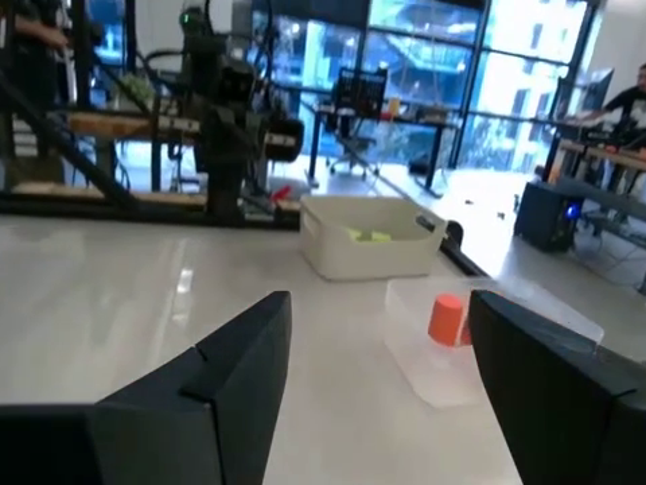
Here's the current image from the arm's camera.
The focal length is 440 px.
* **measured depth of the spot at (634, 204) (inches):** 115.4
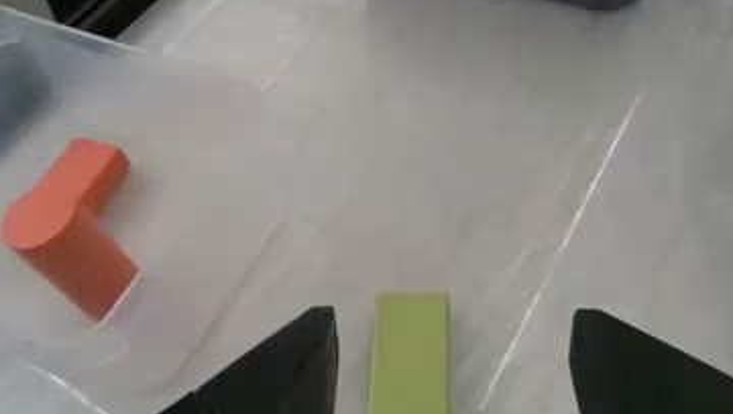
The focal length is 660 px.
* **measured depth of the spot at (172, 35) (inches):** 16.0
